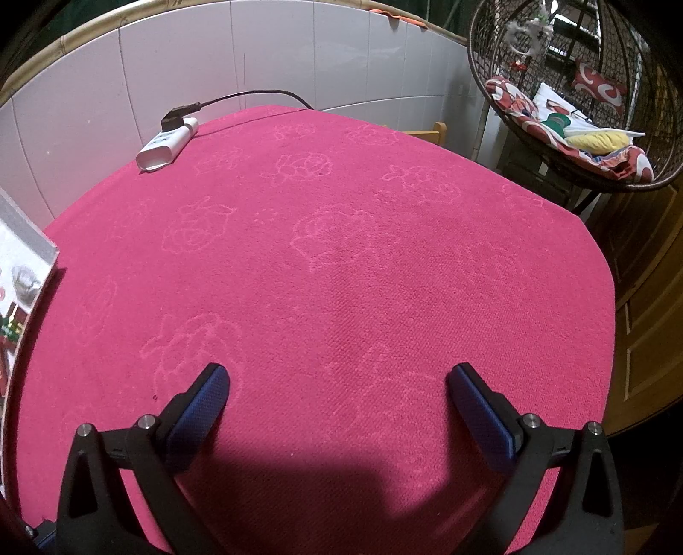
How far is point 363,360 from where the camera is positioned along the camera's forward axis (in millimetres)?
115

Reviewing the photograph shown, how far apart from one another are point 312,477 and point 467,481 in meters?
0.066

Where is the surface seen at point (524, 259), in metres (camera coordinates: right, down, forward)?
(0.134, -0.020, 0.153)

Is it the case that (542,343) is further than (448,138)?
No

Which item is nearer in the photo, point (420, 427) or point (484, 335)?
point (420, 427)

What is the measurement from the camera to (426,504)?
7.5 cm

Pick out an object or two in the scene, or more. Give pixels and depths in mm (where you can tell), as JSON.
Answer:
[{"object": "white power strip", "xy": [167, 145], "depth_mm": 223}, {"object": "wicker hanging chair", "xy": [576, 107]}, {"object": "magenta cloth", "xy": [342, 278], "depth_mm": 143}]

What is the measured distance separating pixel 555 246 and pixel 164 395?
0.945ft

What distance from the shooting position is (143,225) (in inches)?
6.88

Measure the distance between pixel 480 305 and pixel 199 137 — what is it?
1.268 feet

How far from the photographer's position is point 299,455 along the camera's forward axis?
8.9 centimetres

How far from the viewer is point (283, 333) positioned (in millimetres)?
123

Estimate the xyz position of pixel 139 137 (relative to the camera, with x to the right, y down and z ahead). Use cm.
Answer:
(-30.0, -22.6, 26.1)

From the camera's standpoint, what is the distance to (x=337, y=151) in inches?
9.26

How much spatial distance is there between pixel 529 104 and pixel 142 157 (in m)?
1.045

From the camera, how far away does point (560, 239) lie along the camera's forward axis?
16.8cm

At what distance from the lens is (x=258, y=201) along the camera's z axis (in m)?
0.185
